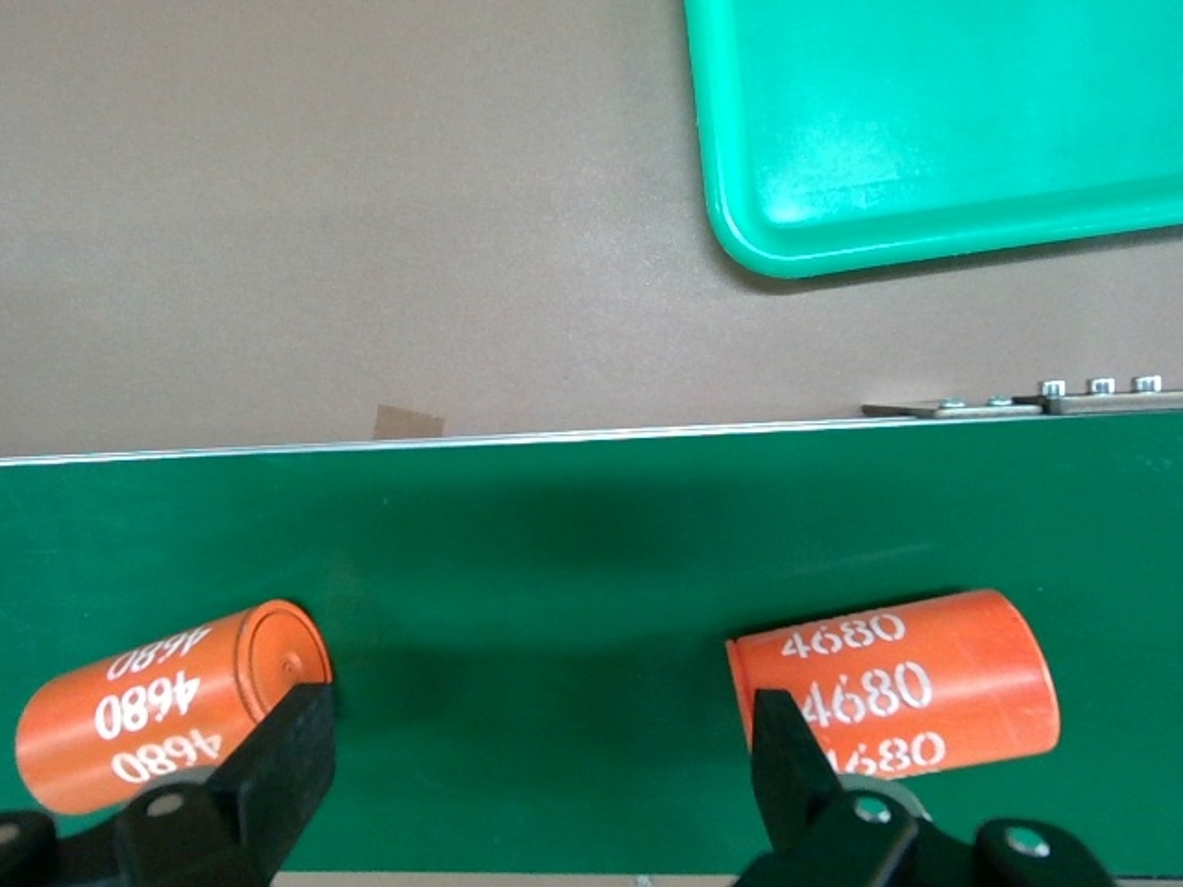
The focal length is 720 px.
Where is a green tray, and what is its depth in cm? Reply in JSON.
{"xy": [906, 130], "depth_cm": 27.6}
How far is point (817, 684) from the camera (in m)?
0.193
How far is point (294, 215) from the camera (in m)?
0.300
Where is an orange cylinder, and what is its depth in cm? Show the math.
Pixel: (930, 684)
Edges: (879, 610), (910, 775)
Span in the image = sqrt((910 - 879)^2 + (775 - 610)^2) = 168 px
Actual span ≈ 4.4 cm
Depth = focal length * actual span / span in the image = 720 * 4.4 / 168 = 18.9 cm
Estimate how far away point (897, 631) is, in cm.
19.8
